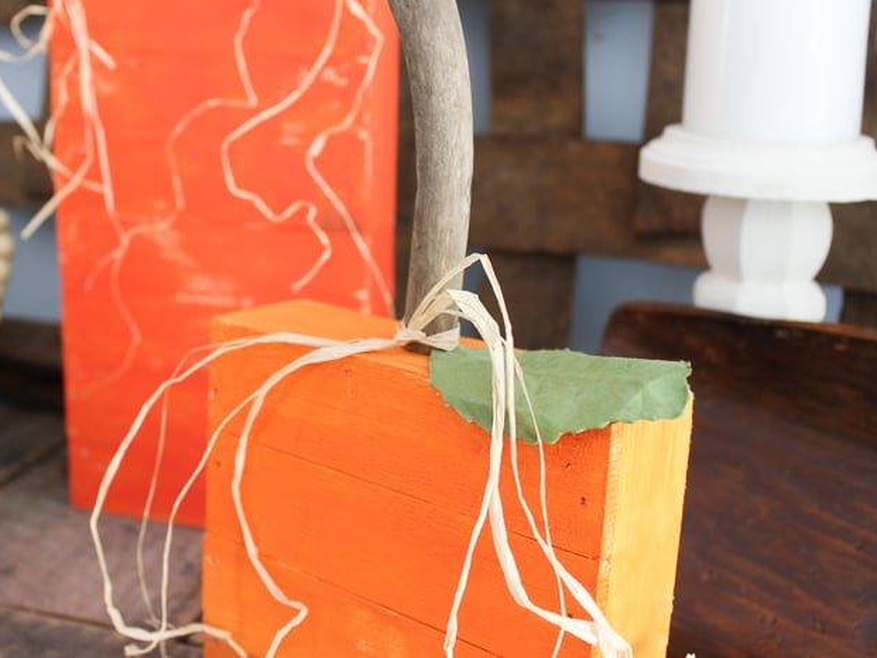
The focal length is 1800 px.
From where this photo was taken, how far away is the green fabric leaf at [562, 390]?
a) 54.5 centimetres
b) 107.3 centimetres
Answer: a
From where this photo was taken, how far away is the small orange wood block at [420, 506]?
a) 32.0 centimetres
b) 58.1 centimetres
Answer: b
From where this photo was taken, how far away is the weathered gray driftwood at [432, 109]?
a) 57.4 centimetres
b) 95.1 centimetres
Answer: a
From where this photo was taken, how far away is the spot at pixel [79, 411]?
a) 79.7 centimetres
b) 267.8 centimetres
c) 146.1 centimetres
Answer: a
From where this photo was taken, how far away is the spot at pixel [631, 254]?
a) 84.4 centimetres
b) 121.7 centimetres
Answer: a
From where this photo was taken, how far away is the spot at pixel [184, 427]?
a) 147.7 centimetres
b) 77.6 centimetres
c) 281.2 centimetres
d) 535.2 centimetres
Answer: b
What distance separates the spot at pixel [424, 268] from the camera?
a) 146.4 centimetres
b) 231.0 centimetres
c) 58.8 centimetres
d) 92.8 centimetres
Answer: c
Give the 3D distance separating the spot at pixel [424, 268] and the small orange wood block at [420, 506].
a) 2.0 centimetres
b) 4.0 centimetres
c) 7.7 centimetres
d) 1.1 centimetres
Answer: c
